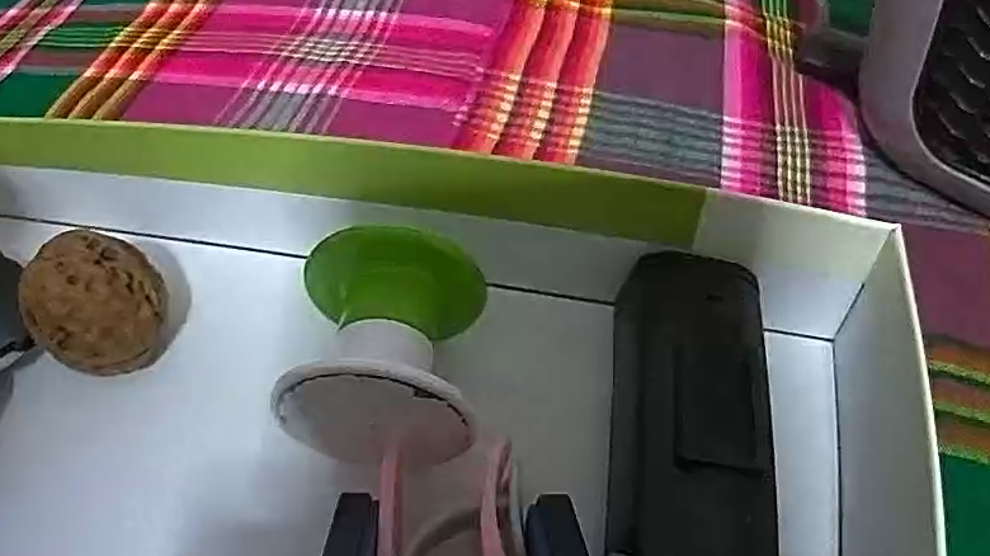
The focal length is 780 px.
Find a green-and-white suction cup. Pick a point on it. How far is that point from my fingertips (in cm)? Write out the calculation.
Where the fingertips would meet: pixel (452, 536), depth ≈ 12.9 cm
Green-and-white suction cup: pixel (397, 292), depth ≈ 12.8 cm
Ahead = object depth - fingertip depth = 12.8 - 12.9 = -0.1 cm
Right of the fingertips ≈ -0.9 cm
Down from the fingertips ≈ -4.1 cm
Total distance = sqrt(ahead^2 + right^2 + down^2) = sqrt((-0.1)^2 + (-0.9)^2 + (-4.1)^2) = 4.2 cm
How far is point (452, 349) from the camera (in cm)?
15.3
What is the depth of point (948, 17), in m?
0.136
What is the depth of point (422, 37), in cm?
22.3
